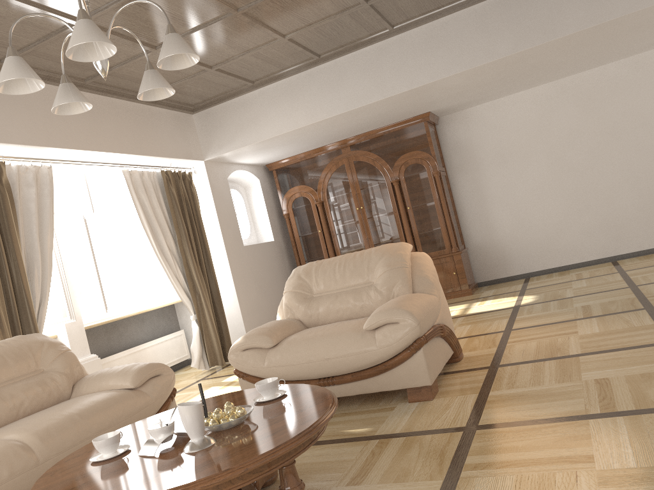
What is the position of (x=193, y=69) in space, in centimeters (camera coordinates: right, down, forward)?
(-125, -165, 530)

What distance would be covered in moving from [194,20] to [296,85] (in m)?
1.85

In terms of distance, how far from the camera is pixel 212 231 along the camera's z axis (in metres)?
6.61

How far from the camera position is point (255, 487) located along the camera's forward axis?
233 centimetres

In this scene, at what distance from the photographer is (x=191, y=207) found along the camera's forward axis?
6.36 metres

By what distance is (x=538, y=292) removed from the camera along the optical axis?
19.4 ft

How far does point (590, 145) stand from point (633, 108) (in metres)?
0.61

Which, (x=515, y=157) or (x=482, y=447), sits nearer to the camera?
(x=482, y=447)

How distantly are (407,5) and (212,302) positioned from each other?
3.66 meters

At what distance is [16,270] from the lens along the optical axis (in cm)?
417

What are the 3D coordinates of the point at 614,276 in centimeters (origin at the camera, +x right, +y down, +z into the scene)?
(291, 32, 574)

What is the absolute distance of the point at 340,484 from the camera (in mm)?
2354

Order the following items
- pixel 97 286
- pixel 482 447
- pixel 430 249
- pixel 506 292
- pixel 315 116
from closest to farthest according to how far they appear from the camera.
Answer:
pixel 482 447
pixel 97 286
pixel 315 116
pixel 506 292
pixel 430 249

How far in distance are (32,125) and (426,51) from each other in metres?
3.58

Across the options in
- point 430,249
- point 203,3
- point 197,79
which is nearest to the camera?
point 203,3

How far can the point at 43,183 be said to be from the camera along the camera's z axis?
468 cm

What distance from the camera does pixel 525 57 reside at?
5424mm

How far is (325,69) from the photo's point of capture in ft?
19.4

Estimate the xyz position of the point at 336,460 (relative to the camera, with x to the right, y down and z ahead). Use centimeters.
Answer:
(4, 100, 263)

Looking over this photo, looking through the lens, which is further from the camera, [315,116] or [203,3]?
[315,116]

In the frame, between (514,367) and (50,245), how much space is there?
3.64 m

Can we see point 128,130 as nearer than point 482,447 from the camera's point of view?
No

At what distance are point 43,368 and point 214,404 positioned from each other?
1.43m
